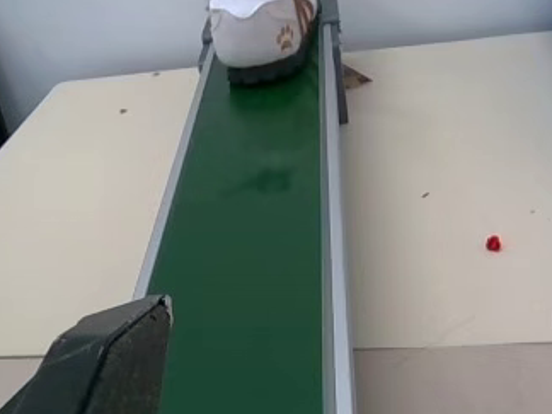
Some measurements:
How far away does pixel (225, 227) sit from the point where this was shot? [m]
roughly 0.331 m

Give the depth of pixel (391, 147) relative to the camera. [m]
roughly 0.502 m

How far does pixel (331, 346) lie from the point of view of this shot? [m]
roughly 0.251 m

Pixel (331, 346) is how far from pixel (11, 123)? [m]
roughly 0.629 m

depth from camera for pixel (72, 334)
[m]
roughly 0.083 m

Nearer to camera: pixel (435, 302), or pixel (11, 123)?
pixel (435, 302)

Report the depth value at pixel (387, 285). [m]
roughly 0.376 m

